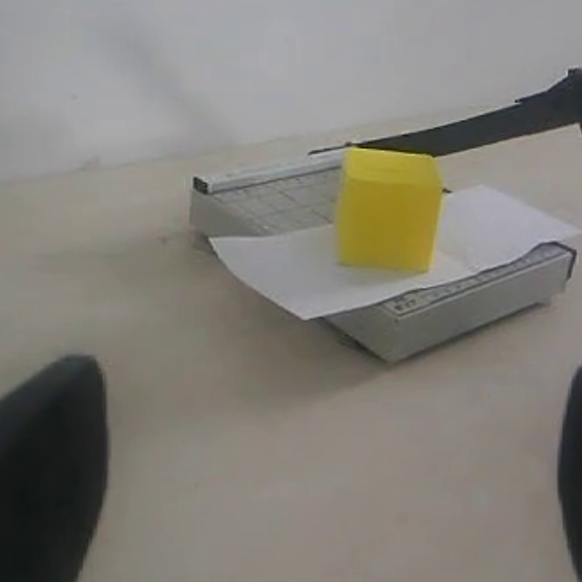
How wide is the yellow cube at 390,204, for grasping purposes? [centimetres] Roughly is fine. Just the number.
6

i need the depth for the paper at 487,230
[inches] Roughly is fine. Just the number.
25

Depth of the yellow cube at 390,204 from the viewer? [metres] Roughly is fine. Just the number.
0.54

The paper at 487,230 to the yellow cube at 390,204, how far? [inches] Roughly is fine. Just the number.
5

